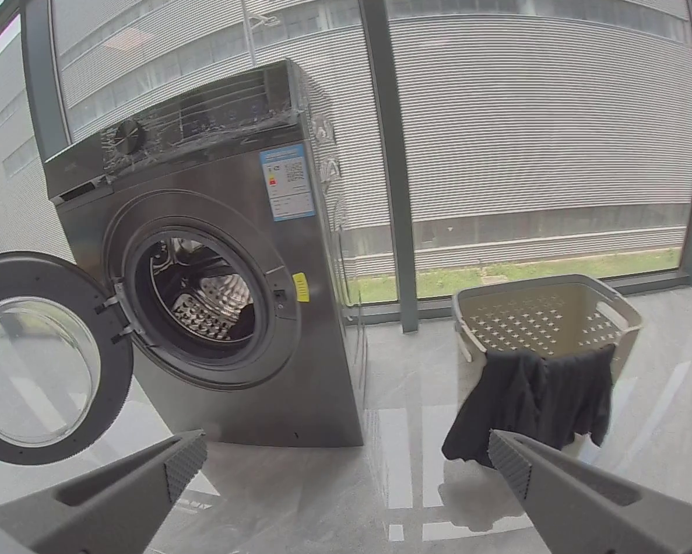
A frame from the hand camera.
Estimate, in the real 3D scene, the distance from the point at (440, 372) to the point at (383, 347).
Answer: 237 mm
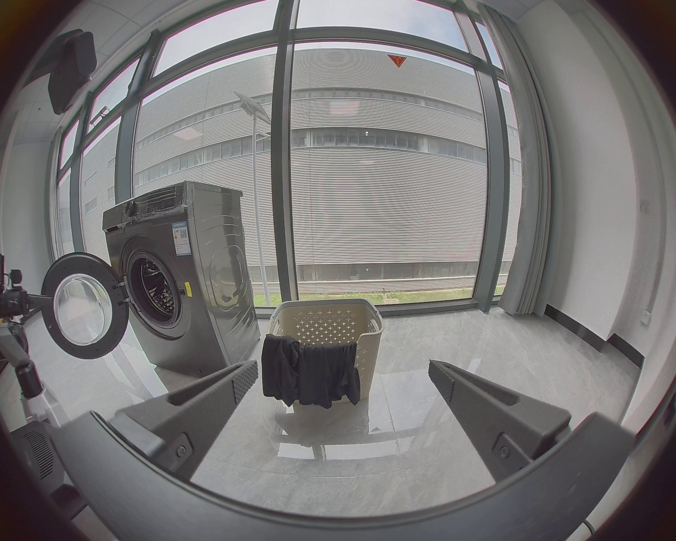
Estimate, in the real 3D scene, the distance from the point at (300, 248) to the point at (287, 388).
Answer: 841 mm
